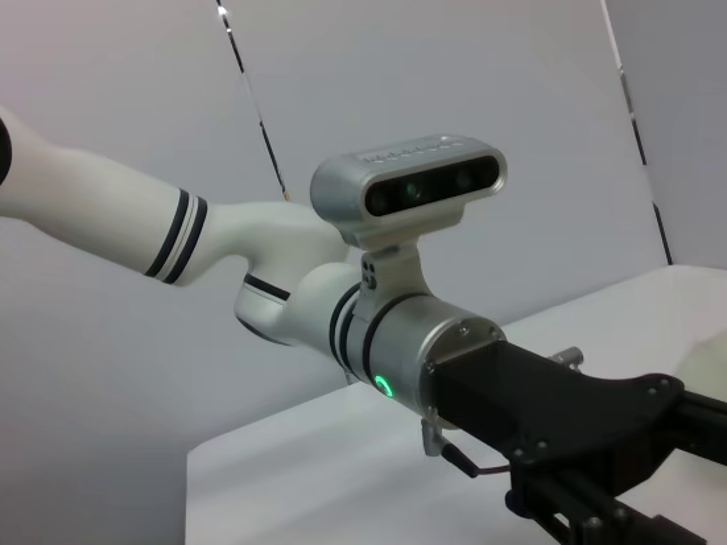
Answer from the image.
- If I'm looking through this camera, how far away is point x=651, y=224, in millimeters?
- Depth: 938 millimeters.
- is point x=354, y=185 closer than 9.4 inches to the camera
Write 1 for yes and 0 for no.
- 0
